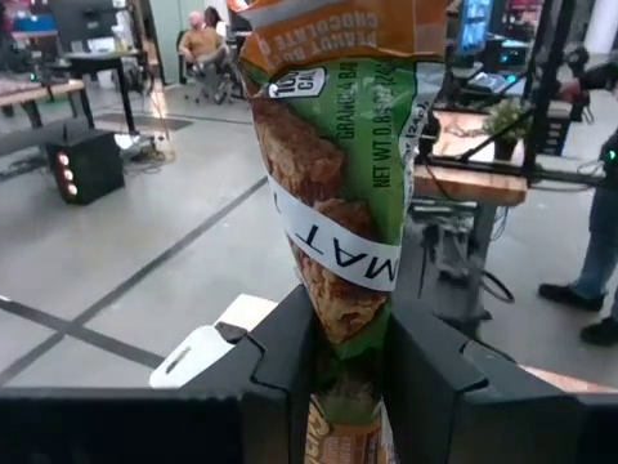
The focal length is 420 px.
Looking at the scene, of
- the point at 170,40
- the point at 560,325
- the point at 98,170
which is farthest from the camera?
the point at 170,40

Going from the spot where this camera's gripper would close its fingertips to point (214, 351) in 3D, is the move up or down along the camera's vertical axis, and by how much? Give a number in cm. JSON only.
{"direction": "down", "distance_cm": 17.3}

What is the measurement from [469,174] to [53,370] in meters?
1.92

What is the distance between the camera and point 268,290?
2282 millimetres

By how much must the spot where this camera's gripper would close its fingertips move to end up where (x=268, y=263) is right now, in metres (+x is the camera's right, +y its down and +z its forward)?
(-0.253, 0.169, 2.398)

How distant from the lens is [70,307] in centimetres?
216.9

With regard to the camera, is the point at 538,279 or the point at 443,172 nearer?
the point at 443,172

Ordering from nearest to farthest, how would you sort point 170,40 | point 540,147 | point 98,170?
point 540,147, point 98,170, point 170,40

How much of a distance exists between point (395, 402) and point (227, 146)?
450.7 cm

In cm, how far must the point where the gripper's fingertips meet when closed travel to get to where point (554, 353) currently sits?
205.4

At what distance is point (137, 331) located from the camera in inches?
79.61

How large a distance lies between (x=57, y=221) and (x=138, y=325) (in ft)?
4.74

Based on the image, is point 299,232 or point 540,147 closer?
point 299,232

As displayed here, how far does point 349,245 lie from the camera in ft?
0.25

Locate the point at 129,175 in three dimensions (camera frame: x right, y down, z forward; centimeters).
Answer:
(-160.8, -50.3, 374.0)

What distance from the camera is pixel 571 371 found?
170.8cm

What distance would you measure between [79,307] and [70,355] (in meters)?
0.33

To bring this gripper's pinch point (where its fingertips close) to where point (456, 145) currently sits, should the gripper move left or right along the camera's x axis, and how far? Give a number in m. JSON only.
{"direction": "right", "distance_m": 0.578}

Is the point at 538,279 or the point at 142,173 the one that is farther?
the point at 142,173

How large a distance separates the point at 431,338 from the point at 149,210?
10.797ft

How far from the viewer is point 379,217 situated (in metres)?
0.07

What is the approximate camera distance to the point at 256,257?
2567 mm

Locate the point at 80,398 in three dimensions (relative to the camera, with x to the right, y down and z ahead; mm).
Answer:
(-18, 13, 33)

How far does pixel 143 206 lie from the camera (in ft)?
10.48

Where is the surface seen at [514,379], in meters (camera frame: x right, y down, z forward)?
(0.030, 0.021, 0.060)

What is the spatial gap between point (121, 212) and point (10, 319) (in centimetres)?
116.6

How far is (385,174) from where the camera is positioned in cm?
7.2
